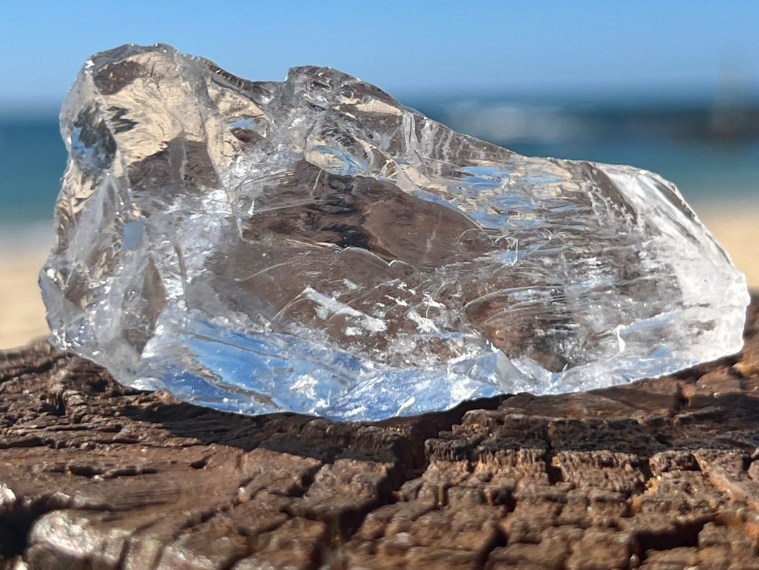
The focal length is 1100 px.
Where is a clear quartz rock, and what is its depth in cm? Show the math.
Location: (356, 253)
Endpoints: (61, 206), (745, 304)
Size in pixels = √((745 − 61)² + (304 − 206)²) = 691 px
Physical size ≈ 8.1 cm
Distance from the camera = focal length × physical size ÷ size in pixels = 1100 × 8.1 ÷ 691 = 12.9 cm
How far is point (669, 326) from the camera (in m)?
0.13
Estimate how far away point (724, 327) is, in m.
0.13
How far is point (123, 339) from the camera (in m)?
0.12
